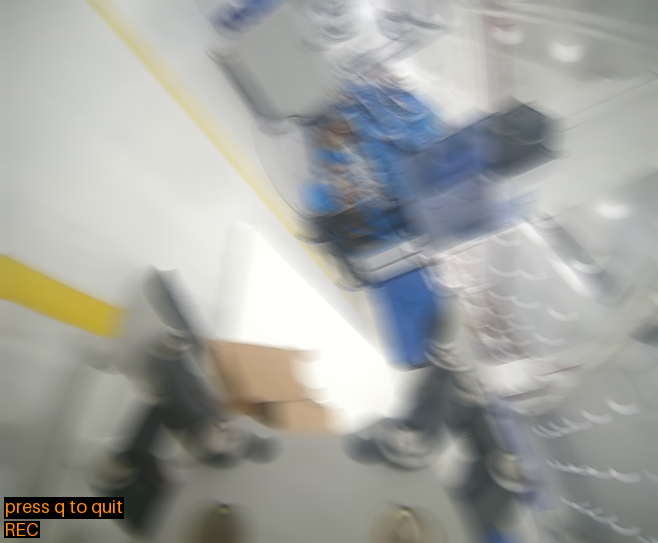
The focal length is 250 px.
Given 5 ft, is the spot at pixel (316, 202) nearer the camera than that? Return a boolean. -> False
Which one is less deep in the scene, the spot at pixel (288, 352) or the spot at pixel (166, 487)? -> The spot at pixel (166, 487)
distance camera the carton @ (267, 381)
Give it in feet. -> 0.9 ft
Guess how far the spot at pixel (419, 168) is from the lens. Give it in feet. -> 7.3 ft
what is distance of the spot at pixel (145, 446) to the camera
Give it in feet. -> 0.2 ft
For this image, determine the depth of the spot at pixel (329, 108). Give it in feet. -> 17.7 ft
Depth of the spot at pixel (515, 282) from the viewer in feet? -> 18.2 ft
